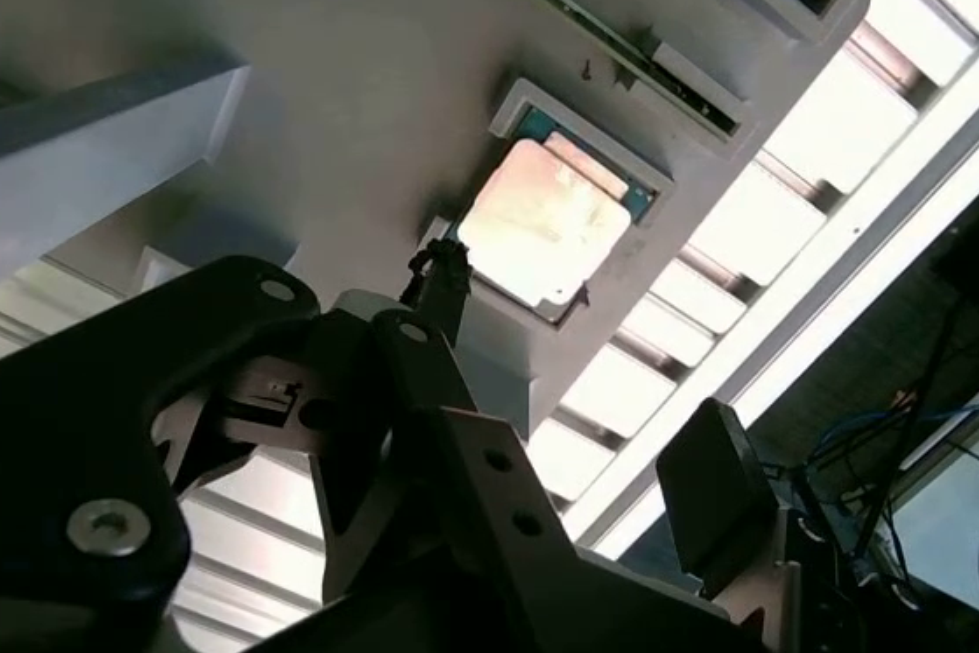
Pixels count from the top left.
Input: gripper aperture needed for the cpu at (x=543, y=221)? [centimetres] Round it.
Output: It's about 4 centimetres across.
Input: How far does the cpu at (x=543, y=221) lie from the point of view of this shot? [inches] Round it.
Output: The depth is 8 inches.
